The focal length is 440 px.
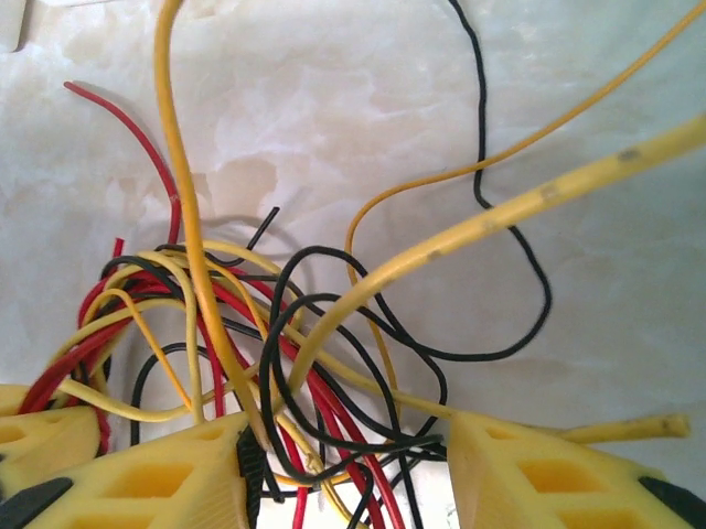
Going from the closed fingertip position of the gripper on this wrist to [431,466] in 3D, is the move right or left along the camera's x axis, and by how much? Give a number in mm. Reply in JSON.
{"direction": "right", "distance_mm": 22}

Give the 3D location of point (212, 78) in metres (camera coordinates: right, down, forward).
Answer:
(-0.054, -0.073, 0.166)

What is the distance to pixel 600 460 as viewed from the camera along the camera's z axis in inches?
2.71

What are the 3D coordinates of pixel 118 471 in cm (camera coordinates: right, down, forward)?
(-3.6, 3.1, 6.7)

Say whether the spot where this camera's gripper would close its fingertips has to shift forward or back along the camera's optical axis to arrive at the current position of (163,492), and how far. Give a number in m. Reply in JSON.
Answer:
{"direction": "back", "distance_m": 0.022}

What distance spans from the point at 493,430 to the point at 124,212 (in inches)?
6.39

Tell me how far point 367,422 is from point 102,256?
0.13m

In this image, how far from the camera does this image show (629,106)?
0.11 meters

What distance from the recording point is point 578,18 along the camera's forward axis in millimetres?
120

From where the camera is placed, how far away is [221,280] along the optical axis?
139 millimetres

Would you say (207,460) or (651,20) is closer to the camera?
(207,460)

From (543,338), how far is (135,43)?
197mm

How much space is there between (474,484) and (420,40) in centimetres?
12.6

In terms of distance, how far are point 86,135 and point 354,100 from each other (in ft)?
0.42

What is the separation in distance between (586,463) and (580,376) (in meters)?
0.05

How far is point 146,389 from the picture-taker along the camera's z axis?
6.38 inches

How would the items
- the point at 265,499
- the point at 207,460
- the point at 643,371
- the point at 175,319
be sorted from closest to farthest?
the point at 207,460 → the point at 643,371 → the point at 265,499 → the point at 175,319

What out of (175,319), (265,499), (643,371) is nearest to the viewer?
(643,371)

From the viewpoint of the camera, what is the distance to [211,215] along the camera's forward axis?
0.523 feet

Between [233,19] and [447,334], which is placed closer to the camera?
[447,334]

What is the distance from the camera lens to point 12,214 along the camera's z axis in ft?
0.67

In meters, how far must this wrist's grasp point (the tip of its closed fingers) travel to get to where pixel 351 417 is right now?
0.04

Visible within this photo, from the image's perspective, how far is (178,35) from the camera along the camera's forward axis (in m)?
0.17

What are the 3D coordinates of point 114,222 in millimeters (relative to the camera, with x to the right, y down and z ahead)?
(-99, -19, 178)

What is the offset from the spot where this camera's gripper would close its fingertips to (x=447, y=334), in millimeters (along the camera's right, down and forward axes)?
(26, -17, 31)

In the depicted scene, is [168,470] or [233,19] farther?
[233,19]

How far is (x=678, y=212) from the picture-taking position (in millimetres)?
107
